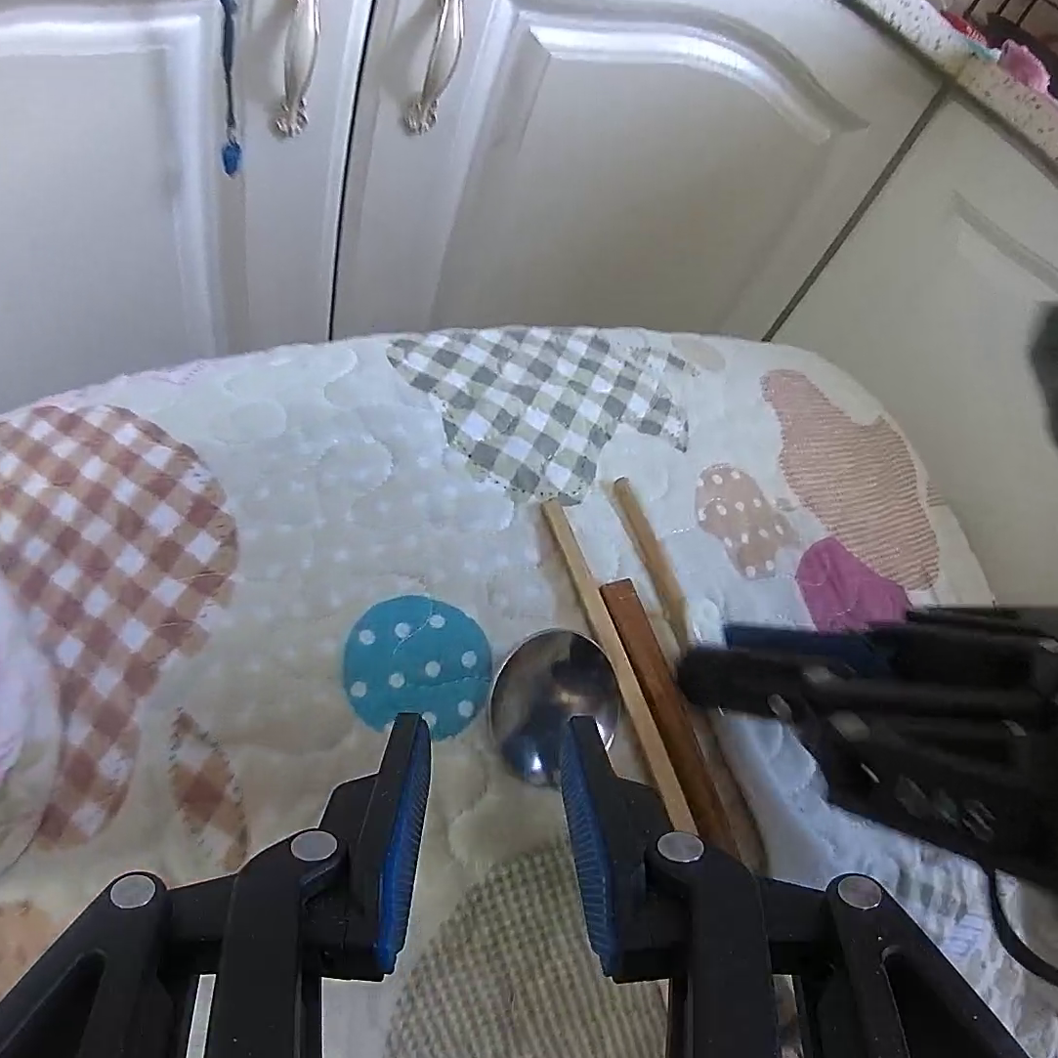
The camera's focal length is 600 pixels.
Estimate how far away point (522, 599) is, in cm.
17.9
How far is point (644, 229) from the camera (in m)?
0.388
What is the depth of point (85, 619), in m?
0.143
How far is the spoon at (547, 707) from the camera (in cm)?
15.7
